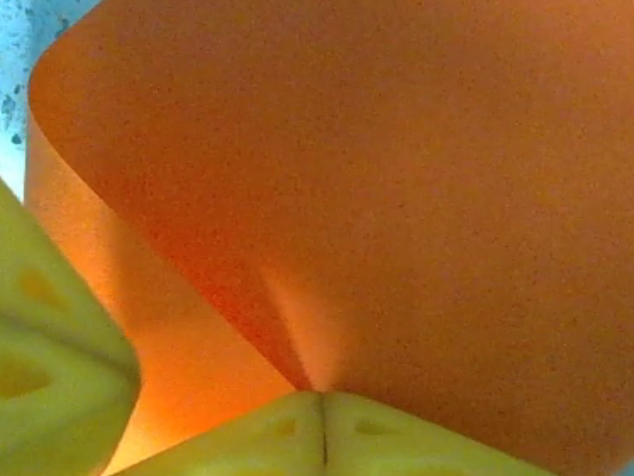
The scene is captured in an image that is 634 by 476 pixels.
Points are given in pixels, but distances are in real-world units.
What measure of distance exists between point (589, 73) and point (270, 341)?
0.186 ft

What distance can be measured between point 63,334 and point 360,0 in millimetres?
57

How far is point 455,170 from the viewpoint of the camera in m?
0.086

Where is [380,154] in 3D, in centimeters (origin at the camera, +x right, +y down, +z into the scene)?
(0.9, -1.1, 9.0)

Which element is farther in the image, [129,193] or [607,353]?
[129,193]

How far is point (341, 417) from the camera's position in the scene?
3.28 inches

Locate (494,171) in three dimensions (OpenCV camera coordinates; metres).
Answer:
(0.023, -0.009, 0.084)

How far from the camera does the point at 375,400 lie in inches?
3.68

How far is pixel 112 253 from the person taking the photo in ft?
0.356

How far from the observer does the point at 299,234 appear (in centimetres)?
9.6

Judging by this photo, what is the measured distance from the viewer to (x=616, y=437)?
0.082 meters

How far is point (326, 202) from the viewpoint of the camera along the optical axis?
0.094 m

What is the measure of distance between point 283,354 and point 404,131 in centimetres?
3.7

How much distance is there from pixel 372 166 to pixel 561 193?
25mm

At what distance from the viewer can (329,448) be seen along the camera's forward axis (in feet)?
0.249

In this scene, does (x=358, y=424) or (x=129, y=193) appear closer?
(x=358, y=424)

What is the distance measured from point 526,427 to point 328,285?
3.2 centimetres

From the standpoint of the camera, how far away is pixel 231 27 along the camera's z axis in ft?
0.317

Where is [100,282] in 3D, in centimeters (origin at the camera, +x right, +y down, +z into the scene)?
(-3.6, 0.7, 11.0)

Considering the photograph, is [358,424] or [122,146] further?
[122,146]

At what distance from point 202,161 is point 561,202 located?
0.170 ft
